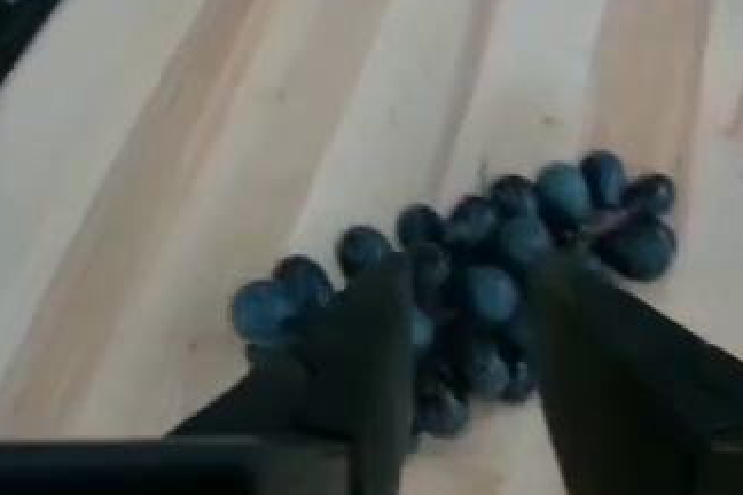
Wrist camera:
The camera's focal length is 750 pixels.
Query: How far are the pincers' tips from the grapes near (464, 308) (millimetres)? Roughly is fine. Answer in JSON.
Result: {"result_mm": 106}
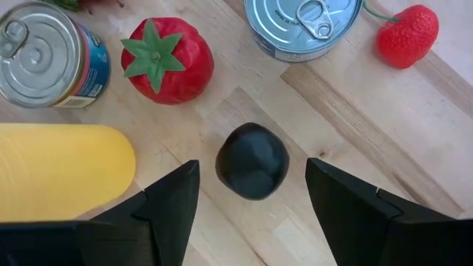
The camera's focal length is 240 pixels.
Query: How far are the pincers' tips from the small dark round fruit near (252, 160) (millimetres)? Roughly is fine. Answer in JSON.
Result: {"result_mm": 52}
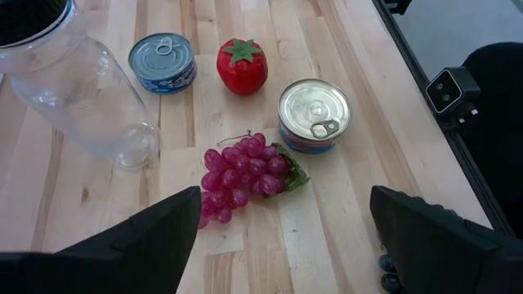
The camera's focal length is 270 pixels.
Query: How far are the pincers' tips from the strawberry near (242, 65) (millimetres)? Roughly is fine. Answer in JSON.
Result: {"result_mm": 240}
